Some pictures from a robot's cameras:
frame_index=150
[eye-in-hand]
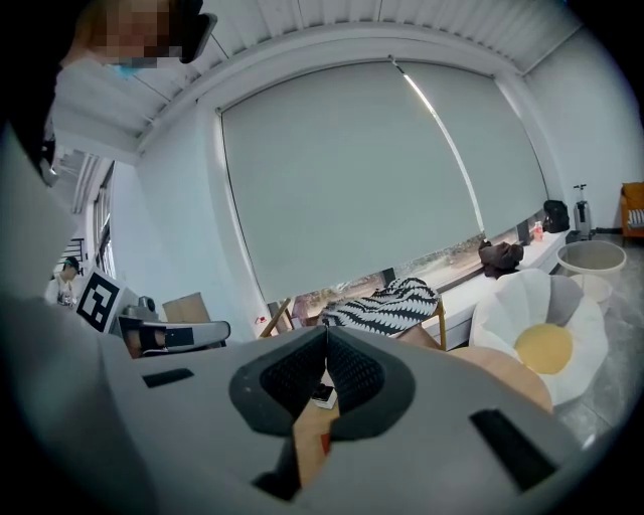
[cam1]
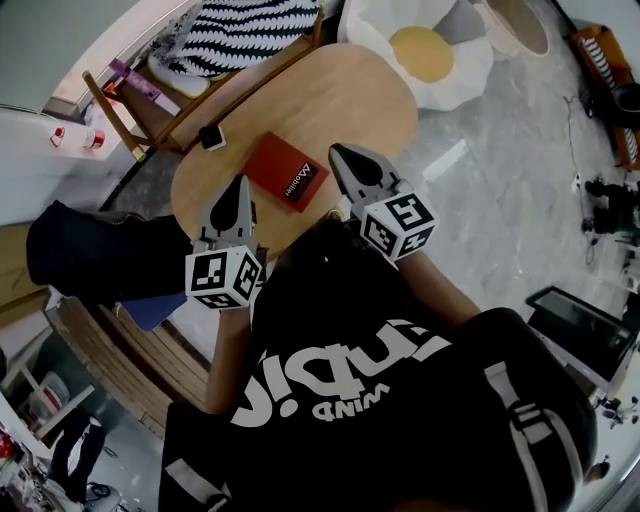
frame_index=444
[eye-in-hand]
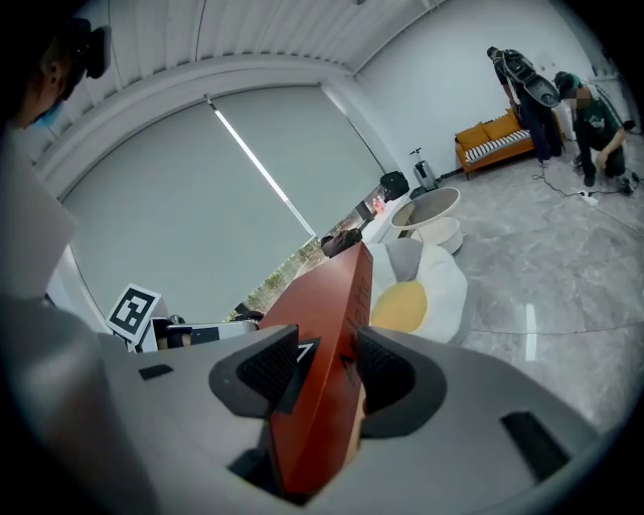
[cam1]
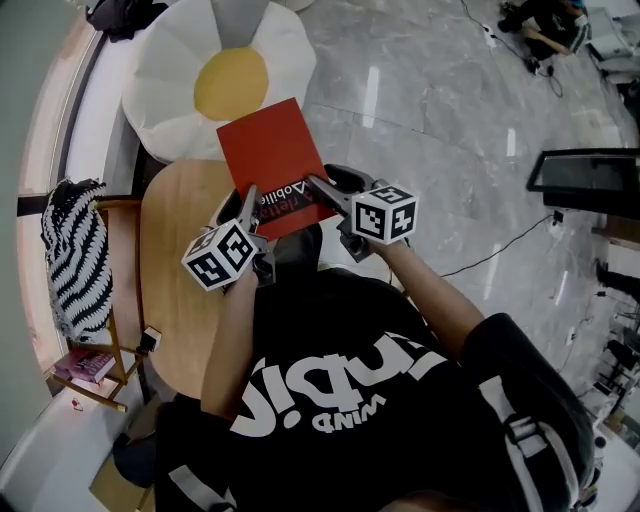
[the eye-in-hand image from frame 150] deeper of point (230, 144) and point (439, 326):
point (230, 144)
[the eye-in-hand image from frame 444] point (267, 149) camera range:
1.20 m
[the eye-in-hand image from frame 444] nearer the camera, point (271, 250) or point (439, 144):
point (271, 250)
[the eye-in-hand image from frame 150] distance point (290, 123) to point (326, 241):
0.95 m
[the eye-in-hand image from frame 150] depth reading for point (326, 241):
0.98 m
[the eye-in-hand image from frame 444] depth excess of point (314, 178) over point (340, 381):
1.34 m
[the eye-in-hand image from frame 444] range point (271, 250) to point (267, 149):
0.95 m
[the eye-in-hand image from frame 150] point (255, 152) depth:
0.97 m
